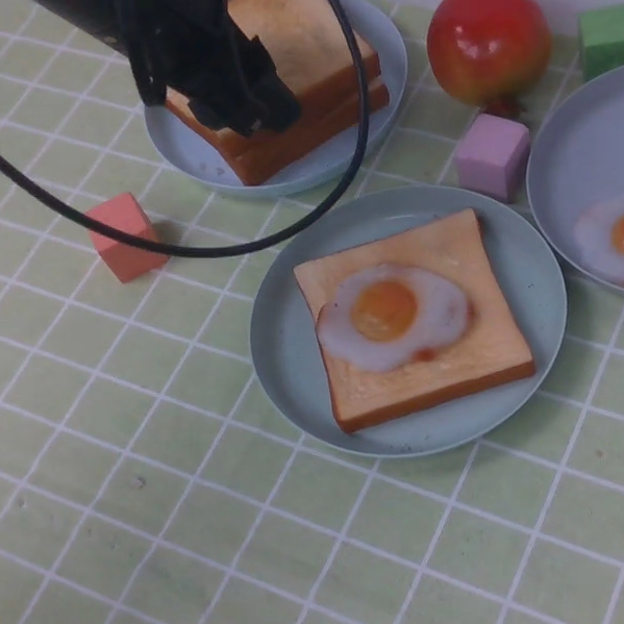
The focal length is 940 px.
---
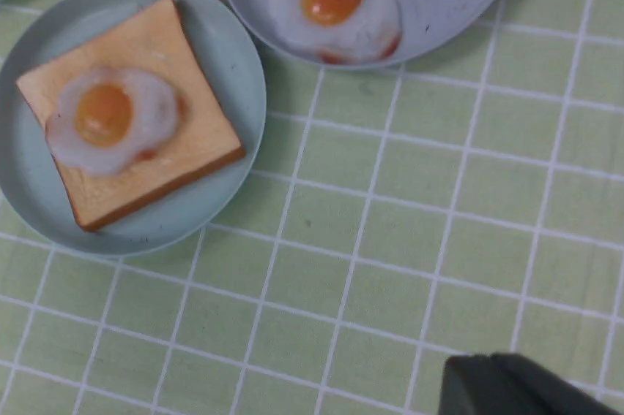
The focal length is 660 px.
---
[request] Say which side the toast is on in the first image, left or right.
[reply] Right.
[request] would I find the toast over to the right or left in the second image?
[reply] Left.
